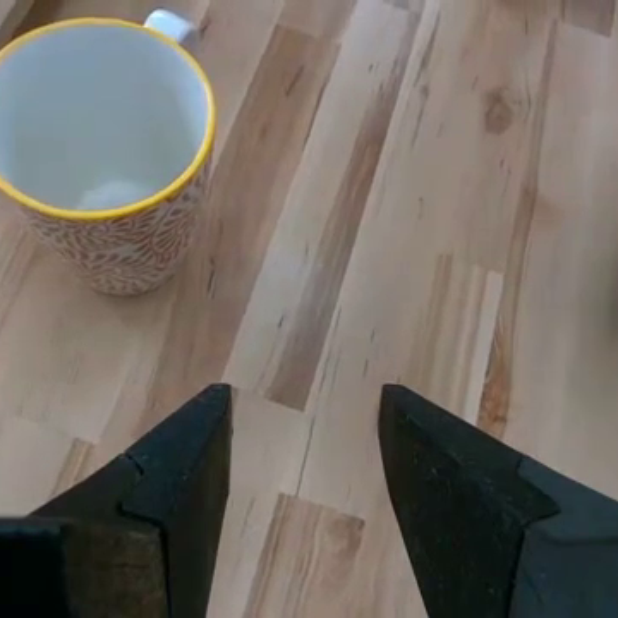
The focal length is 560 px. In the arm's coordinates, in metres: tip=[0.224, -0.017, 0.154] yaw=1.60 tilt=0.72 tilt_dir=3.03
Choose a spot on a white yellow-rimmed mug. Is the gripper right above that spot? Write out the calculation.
White yellow-rimmed mug: at (93, 112)
Where the gripper would land: (242, 478)
Error right in the picture ≈ -0.074 m
Error up in the picture ≈ 0.148 m
Picture right, in the arm's axes = (cos(yaw), sin(yaw)) = (cos(1.60), sin(1.60)) = (-0.029, 1.000)
Picture up, in the arm's axes = (-sin(yaw), cos(yaw)) = (-1.000, -0.029)
Move = error right · picture right + error up · picture up = -0.074 · (-0.029, 1.000) + 0.148 · (-1.000, -0.029) = (-0.146, -0.078) m
New position = tip + move = (0.224, -0.017) + (-0.146, -0.078) = (0.078, -0.095) m
Distance to move = √((-0.146)² + (-0.078)²) = 0.166 m
Lined up (within 0.02 m)? 0.166 ≥ 0.02, so no
